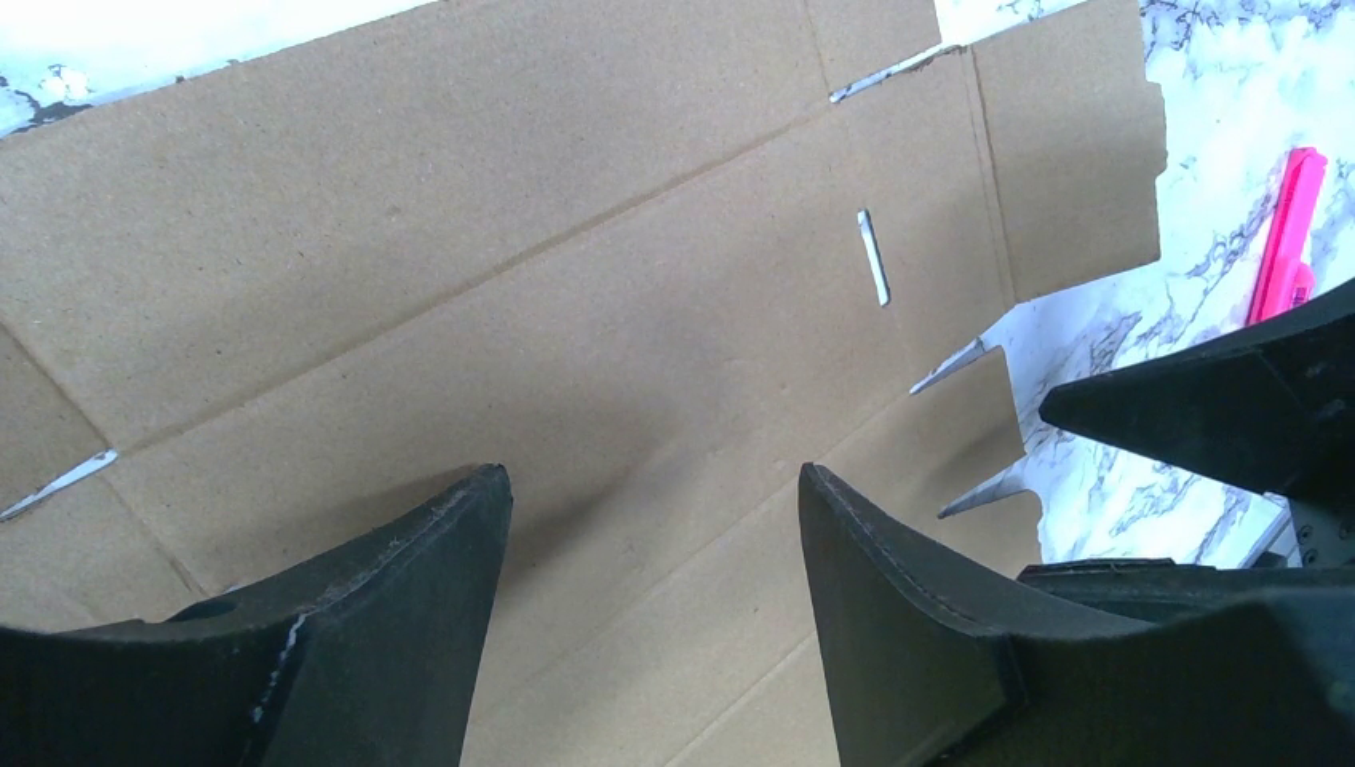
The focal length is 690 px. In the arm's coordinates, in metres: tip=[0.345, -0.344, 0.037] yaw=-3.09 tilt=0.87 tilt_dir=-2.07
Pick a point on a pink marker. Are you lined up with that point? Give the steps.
Pink marker: at (1283, 256)
Going straight down, the gripper lands at: (607, 458)
Gap right in the picture ≈ 0.370 m
Gap up in the picture ≈ 0.053 m
Picture right, in the arm's axes = (cos(yaw), sin(yaw)) = (cos(-3.09), sin(-3.09)) = (-0.999, -0.052)
Picture up, in the arm's axes = (-sin(yaw), cos(yaw)) = (0.052, -0.999)
Move = gap right × picture right + gap up × picture up = 0.370 × (-0.999, -0.052) + 0.053 × (0.052, -0.999) = (-0.367, -0.072) m
Target = tip + move = (0.345, -0.344) + (-0.367, -0.072) = (-0.022, -0.416) m
Distance to move = √((-0.367)² + (-0.072)²) = 0.374 m
Lined up (within 0.02 m)? 0.374 ≥ 0.02, so no
